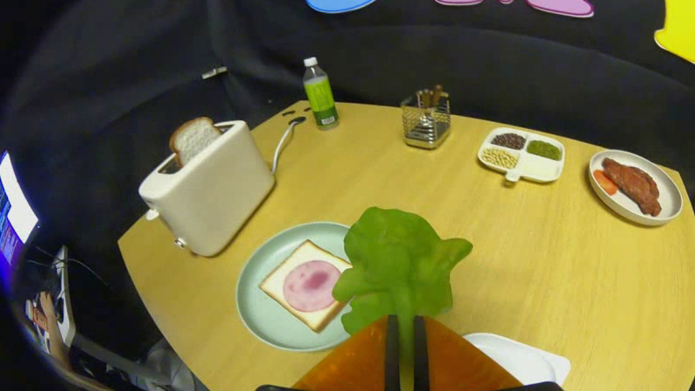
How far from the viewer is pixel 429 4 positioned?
1.588 ft

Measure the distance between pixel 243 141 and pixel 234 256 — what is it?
0.212 meters

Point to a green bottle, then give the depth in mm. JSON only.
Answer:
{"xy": [320, 94], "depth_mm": 650}

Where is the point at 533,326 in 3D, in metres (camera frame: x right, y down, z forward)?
(0.192, 0.164, 0.228)

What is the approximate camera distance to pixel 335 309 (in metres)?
0.291

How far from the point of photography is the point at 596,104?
40.6cm

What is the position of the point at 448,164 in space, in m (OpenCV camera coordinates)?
(0.181, -0.067, 0.490)

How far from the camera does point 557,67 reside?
1.360 feet

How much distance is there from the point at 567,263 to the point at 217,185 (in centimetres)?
51.3

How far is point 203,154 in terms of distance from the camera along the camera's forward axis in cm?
39.0

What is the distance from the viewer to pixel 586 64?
36.5cm

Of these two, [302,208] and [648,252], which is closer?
[648,252]

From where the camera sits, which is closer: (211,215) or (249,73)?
(211,215)

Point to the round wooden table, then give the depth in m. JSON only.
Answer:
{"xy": [585, 274], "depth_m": 0.246}

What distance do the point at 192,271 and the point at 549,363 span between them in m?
0.527

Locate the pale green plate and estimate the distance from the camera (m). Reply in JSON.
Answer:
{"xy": [263, 313], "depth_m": 0.318}

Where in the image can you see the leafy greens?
[399, 261]

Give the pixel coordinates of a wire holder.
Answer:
(426,118)

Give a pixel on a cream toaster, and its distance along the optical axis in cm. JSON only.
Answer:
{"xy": [211, 187], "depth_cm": 40.7}

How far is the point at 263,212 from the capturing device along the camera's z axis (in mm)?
509

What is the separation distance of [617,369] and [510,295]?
0.589 ft

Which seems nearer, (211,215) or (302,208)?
(211,215)

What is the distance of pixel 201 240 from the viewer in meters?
0.411
